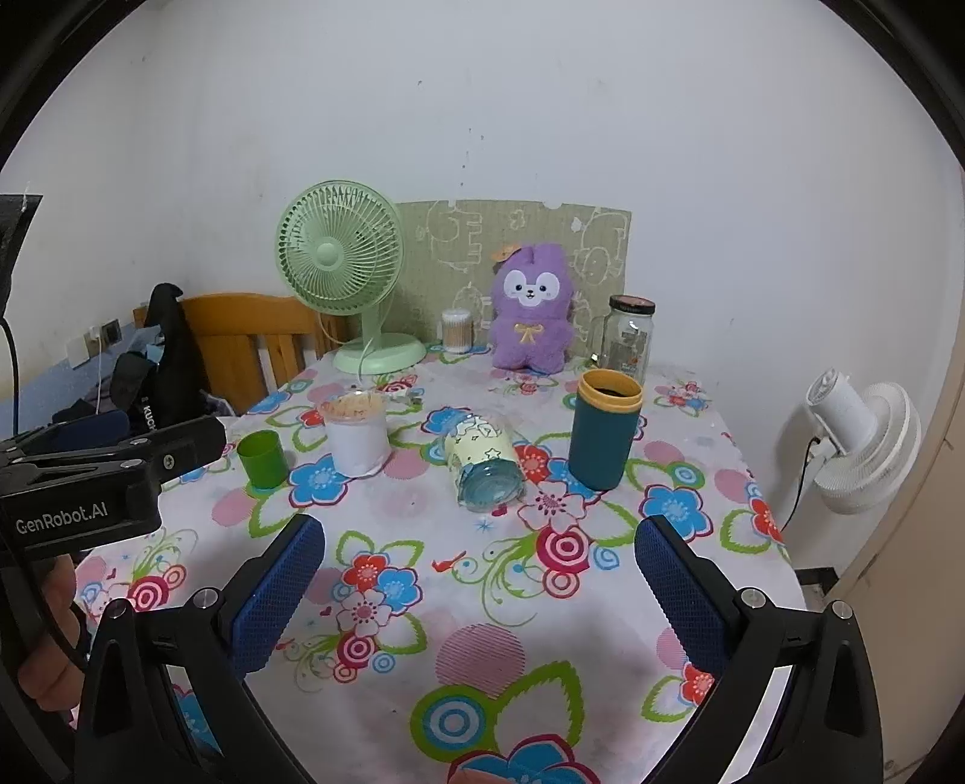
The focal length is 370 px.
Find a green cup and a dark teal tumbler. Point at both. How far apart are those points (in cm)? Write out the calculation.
Green cup: pixel (259, 472), depth ≈ 33.7 cm
Dark teal tumbler: pixel (608, 395), depth ≈ 30.6 cm
Offset across the image ≈ 35.0 cm
Depth offset = 33.7 - 30.6 = 3.1 cm
Straight-line distance = sqrt(offset across the image^2 + depth offset^2) = sqrt(35.0^2 + 3.1^2) = 35.1 cm
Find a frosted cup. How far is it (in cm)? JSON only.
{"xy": [356, 428], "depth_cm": 34.3}
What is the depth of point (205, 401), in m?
0.891
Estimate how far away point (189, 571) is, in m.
0.238
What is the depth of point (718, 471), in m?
0.372
